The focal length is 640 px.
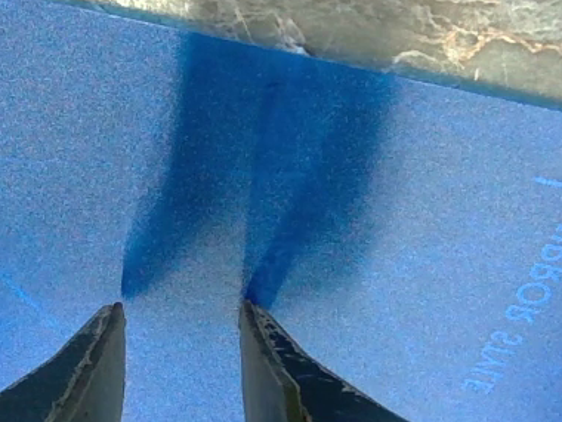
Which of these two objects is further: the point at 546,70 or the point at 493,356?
the point at 493,356

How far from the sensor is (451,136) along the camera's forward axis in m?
0.125

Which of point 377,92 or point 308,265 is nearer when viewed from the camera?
point 377,92

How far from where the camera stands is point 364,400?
9.2cm

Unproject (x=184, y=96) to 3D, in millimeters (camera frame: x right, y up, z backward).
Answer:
(-19, 22, -123)

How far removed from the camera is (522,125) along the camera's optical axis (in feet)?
0.403

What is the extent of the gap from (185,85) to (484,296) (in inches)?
3.05

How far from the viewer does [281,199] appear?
0.438ft

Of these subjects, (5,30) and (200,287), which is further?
(200,287)

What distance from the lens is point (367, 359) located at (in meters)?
0.156

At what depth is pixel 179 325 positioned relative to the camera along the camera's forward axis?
15.4 centimetres

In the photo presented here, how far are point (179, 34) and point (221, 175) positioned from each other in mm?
29

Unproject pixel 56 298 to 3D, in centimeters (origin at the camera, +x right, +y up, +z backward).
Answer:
(-5.6, -2.2, -15.2)

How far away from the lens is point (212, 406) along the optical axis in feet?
0.551

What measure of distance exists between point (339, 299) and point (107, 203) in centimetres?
5.6

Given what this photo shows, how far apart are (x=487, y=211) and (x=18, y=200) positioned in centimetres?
9.9

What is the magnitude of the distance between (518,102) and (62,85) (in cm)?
8.4

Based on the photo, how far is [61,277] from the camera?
0.487 ft

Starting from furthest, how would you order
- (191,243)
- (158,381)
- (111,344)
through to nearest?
1. (158,381)
2. (191,243)
3. (111,344)

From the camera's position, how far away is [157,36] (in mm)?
117

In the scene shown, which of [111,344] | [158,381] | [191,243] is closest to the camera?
[111,344]

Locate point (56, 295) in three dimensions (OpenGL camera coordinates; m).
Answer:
(-0.055, -0.021, -0.152)

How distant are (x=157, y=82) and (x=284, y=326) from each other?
0.064 meters
